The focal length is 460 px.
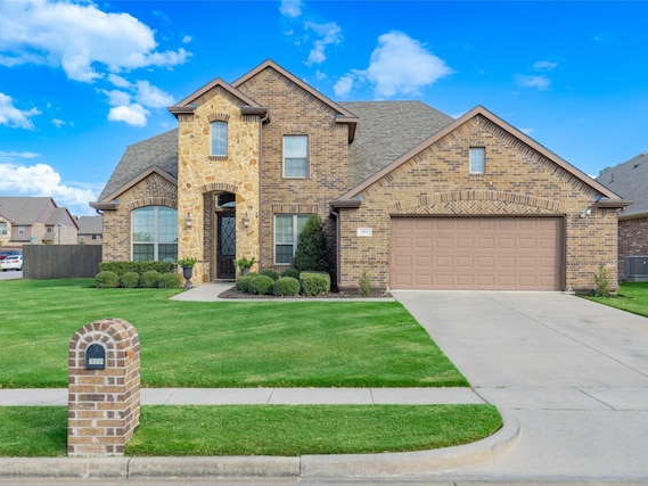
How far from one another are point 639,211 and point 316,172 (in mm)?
15981

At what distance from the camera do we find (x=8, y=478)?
393 centimetres

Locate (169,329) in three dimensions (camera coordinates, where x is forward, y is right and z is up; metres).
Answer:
(9.75, -3.35, -1.87)

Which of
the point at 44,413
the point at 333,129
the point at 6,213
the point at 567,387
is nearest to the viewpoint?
the point at 44,413

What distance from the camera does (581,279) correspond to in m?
15.7

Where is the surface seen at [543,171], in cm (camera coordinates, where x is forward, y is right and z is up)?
(1564, 743, 243)

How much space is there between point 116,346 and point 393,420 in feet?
9.44

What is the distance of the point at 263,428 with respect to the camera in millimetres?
4570

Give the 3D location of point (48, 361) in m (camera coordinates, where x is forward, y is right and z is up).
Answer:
(7.28, -4.48, -1.93)

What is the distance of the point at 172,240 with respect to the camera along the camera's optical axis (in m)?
19.2

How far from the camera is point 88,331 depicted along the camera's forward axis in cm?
421

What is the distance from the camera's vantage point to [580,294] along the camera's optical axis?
1540 centimetres

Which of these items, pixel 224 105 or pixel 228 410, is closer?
pixel 228 410

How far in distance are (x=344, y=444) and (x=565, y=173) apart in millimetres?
14596

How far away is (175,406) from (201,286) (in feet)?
42.9

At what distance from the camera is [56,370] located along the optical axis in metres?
6.77

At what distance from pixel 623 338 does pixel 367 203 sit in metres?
8.55

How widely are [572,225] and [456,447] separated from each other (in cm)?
1364

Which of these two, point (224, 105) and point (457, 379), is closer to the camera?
point (457, 379)

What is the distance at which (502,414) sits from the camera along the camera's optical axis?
5083 mm

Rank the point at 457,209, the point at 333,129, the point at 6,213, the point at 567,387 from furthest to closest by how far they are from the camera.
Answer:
the point at 6,213 → the point at 333,129 → the point at 457,209 → the point at 567,387

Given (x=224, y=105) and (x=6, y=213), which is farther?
(x=6, y=213)

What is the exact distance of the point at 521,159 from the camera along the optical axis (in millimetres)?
15622
